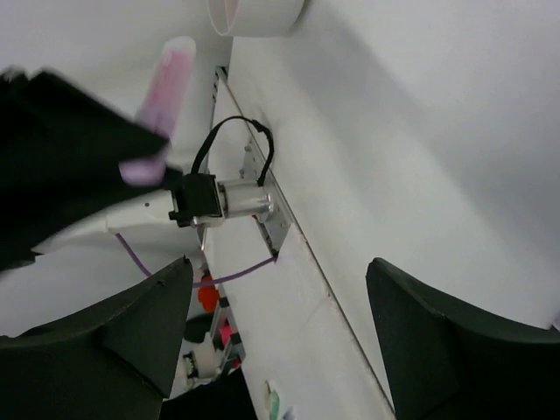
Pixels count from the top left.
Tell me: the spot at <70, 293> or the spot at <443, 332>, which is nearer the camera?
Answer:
The spot at <443, 332>
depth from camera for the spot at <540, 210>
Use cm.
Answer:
22.1cm
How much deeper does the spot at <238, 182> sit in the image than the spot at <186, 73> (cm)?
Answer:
35.9cm
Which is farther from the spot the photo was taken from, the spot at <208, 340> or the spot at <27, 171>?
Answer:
The spot at <208, 340>
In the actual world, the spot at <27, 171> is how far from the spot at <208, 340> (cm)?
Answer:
110.0cm
